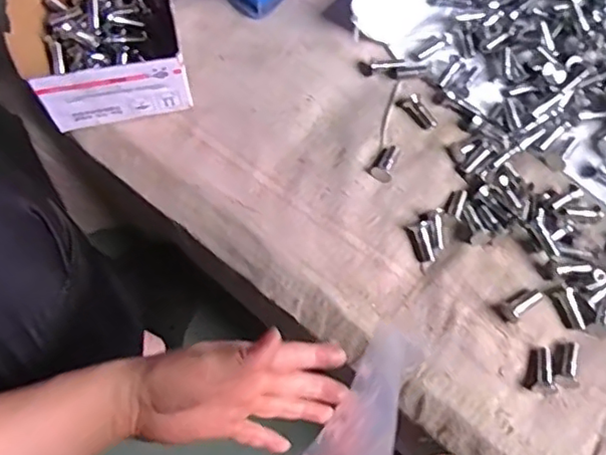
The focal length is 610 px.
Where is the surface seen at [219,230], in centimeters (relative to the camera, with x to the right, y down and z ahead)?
(-7.6, 0.2, 56.0)

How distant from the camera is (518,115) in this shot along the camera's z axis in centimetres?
57.9

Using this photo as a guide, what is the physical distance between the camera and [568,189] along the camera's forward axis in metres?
0.544

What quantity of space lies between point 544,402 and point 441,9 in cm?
40.8

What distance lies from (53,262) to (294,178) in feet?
0.725

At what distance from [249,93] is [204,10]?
12.4 cm

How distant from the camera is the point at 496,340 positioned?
0.510m

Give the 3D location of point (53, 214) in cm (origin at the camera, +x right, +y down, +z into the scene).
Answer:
(-19.7, -1.1, 48.9)

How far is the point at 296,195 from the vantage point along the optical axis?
565 mm

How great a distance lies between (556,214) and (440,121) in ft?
0.456

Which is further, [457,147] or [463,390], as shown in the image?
[457,147]

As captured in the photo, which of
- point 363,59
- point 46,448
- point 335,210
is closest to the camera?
point 46,448

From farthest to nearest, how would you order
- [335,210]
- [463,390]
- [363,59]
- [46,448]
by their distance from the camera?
[363,59], [335,210], [463,390], [46,448]

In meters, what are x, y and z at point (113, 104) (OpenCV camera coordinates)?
(-0.173, -0.113, 0.559)

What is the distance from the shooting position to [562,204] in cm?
53.2

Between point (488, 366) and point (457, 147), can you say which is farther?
point (457, 147)

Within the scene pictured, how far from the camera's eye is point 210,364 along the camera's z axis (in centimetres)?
40.1

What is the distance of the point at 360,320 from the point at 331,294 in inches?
1.28

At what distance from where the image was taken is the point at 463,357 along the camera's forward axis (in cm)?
50.3

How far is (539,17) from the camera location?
0.609m

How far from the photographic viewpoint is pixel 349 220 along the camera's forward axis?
0.550 metres

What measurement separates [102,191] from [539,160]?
0.531 m

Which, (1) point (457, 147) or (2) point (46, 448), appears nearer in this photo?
(2) point (46, 448)
